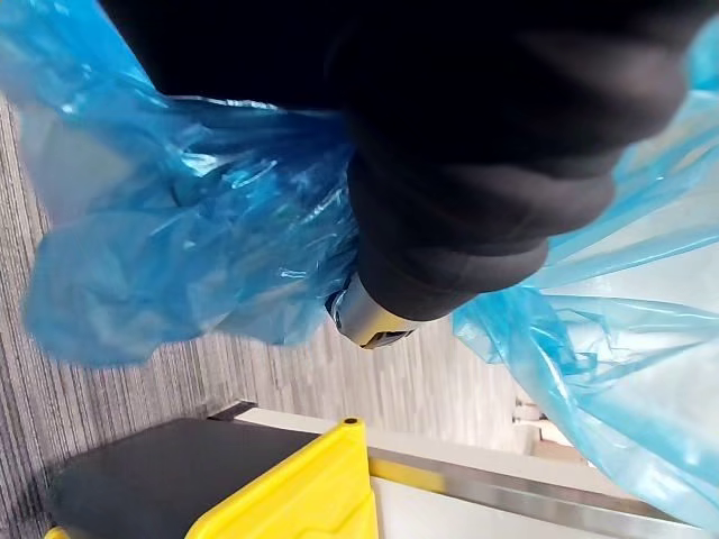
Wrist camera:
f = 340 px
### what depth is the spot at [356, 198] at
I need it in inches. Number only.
3.5

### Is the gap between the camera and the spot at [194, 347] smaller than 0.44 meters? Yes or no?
no

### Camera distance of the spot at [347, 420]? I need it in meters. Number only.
0.450

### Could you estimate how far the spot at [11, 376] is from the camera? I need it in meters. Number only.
0.487

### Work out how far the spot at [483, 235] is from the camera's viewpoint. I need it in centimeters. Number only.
7.5

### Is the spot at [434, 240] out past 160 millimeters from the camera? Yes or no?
no

